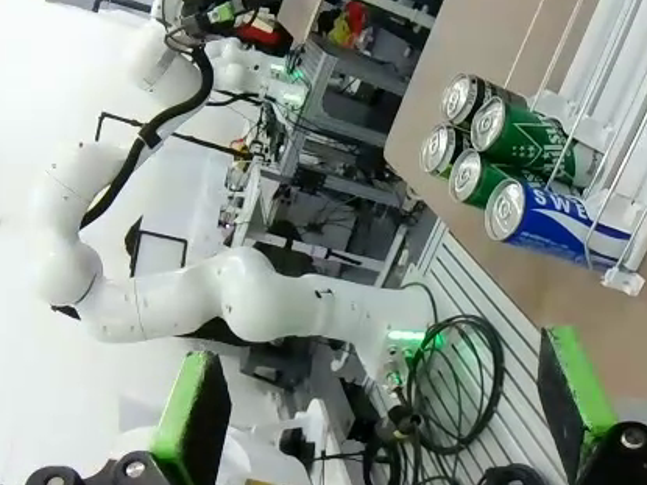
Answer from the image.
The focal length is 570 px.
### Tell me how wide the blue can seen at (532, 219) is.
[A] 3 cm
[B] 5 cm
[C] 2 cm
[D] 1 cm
B

